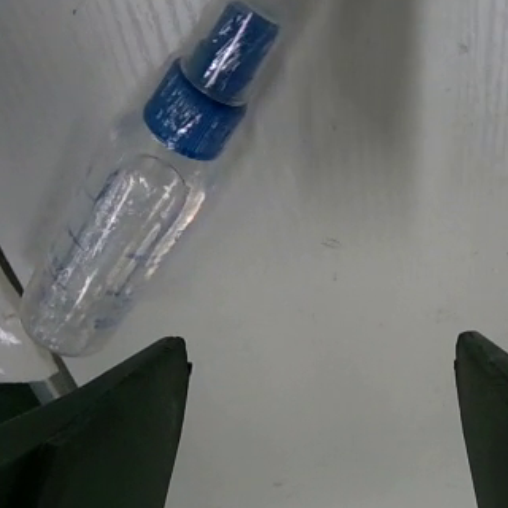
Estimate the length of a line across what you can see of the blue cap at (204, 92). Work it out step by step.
Physical size ≈ 3.9 cm
Endpoints: (172, 147), (253, 11)
Apparent size = √((253 - 172)² + (147 - 11)²) = 158 px
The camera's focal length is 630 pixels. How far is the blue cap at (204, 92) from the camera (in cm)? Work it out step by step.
Depth = focal length × physical size / apparent size = 630 × 3.9 / 158 = 15.6 cm
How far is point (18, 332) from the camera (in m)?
0.240
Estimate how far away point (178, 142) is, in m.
0.158
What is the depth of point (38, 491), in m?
0.077
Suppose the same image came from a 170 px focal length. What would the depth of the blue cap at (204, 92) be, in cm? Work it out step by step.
Depth = focal length × physical size / apparent size = 170 × 3.9 / 158 = 4.2 cm
